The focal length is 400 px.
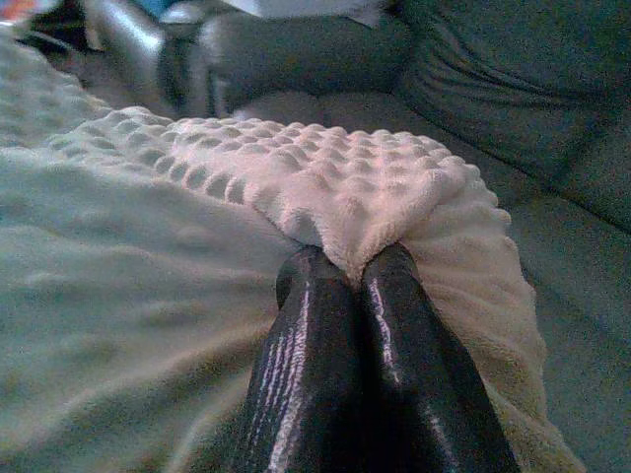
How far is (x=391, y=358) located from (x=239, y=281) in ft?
0.17

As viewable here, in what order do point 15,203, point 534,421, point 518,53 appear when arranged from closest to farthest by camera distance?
point 534,421, point 15,203, point 518,53

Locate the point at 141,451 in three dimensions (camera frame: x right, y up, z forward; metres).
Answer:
(-0.031, -0.039, 0.071)

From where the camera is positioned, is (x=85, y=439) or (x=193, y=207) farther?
(x=193, y=207)

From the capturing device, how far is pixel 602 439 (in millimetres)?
461

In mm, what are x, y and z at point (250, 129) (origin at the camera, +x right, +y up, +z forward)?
(-30, 48, 184)

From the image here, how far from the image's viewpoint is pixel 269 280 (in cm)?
10.5

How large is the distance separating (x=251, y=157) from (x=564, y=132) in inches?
36.41

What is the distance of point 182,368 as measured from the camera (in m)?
0.08

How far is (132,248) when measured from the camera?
10.0cm

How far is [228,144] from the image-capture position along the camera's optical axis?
0.16 metres

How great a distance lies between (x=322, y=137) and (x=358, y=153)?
25 mm

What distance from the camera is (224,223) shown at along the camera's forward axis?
4.28 inches

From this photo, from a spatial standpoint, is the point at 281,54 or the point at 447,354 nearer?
the point at 447,354

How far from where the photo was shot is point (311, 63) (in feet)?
3.21

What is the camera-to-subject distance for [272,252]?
4.19 inches

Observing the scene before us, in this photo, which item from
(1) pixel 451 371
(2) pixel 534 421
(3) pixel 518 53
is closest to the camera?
(1) pixel 451 371

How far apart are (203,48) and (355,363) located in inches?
40.79

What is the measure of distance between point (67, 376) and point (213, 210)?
0.169 feet

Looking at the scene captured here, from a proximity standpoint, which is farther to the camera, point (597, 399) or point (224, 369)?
point (597, 399)

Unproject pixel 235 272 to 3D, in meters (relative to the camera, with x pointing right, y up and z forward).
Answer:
(-0.021, -0.010, 0.104)

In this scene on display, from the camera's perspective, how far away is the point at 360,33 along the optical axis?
3.436ft

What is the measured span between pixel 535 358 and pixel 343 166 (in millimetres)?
92
